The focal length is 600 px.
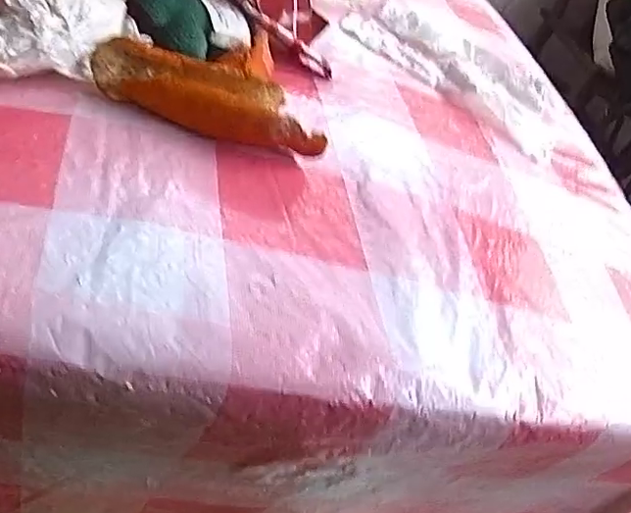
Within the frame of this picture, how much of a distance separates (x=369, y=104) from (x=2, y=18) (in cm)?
18.5

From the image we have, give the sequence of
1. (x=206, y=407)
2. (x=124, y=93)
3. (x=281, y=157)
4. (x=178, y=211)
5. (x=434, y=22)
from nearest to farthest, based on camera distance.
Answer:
1. (x=206, y=407)
2. (x=178, y=211)
3. (x=124, y=93)
4. (x=281, y=157)
5. (x=434, y=22)

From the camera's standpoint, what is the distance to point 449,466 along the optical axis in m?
0.23

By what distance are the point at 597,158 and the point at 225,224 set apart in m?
0.34

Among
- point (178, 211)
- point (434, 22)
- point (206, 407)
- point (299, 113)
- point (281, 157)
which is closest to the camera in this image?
point (206, 407)

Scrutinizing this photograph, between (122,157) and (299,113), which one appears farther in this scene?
(299,113)

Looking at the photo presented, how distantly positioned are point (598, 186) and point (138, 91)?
0.32 m

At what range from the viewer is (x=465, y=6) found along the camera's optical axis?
1.759ft

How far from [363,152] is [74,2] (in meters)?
0.14

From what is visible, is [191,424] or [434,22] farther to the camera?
[434,22]

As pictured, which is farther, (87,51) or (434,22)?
(434,22)

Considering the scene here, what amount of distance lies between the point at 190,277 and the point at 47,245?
45mm

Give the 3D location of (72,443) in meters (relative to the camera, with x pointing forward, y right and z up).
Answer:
(0.180, -0.080, -0.061)

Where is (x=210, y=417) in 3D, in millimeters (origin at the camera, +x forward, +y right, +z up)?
(173, -31, -48)

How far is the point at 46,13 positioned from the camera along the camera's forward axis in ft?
0.68

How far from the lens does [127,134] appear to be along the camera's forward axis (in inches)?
8.58

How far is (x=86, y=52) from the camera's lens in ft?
0.71

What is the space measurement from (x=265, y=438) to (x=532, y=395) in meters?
0.11

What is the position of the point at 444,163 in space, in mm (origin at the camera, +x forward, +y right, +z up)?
(307, 67, 49)

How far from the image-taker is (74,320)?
0.15 meters

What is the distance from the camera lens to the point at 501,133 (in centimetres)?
37.1

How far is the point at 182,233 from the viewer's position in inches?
7.67

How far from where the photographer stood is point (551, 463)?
25.2 cm
